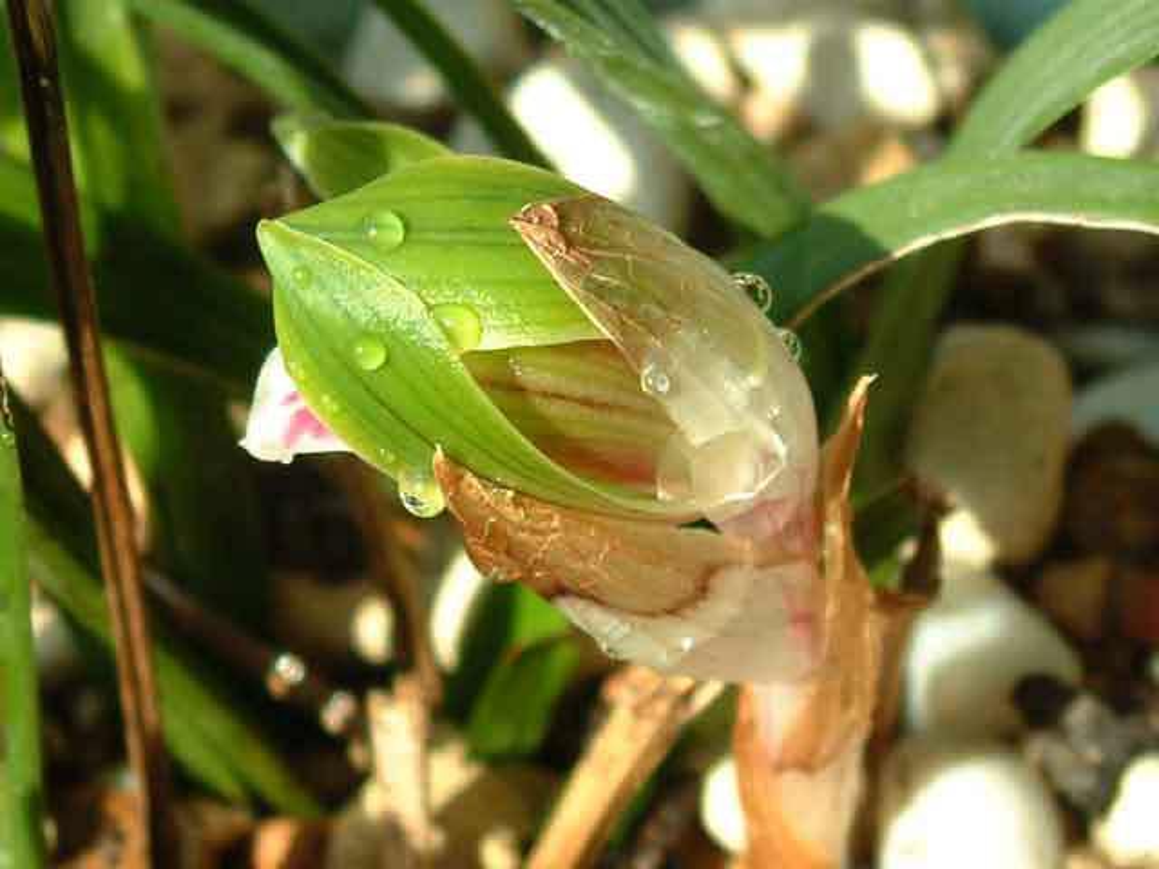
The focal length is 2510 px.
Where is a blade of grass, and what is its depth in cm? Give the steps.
Pixel: (180, 672)
Endpoints: (13, 404), (292, 813)
Apparent size = sqrt((292 - 13)**2 + (813 - 404)**2) = 495 px
True size ~ 4.4 cm
Depth = focal length * true size / apparent size = 2510 * 4.4 / 495 = 22.3 cm
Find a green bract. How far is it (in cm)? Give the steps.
Pixel: (424, 317)
Endpoints: (344, 194), (555, 502)
Apparent size = sqrt((555 - 344)**2 + (502 - 194)**2) = 373 px
True size ~ 2.2 cm
Depth = focal length * true size / apparent size = 2510 * 2.2 / 373 = 14.8 cm
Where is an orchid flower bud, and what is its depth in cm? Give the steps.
Pixel: (526, 350)
Endpoints: (276, 279), (814, 431)
Apparent size = sqrt((814 - 276)**2 + (431 - 279)**2) = 559 px
True size ~ 3.4 cm
Depth = focal length * true size / apparent size = 2510 * 3.4 / 559 = 15.3 cm
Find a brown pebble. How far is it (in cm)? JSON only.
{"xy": [1076, 594], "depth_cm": 25.5}
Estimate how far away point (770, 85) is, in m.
0.301
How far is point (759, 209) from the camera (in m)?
0.210
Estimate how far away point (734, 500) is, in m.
0.164
